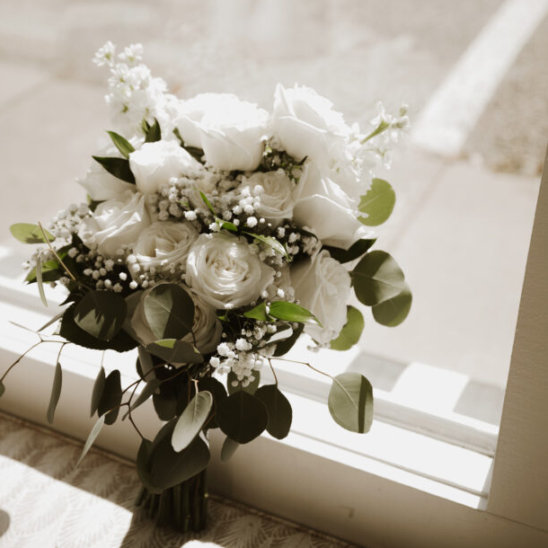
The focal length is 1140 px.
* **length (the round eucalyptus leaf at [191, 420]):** 0.056 m
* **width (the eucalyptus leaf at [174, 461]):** 0.048 m
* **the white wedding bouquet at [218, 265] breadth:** 0.335 m
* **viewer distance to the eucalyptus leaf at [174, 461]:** 0.970 m
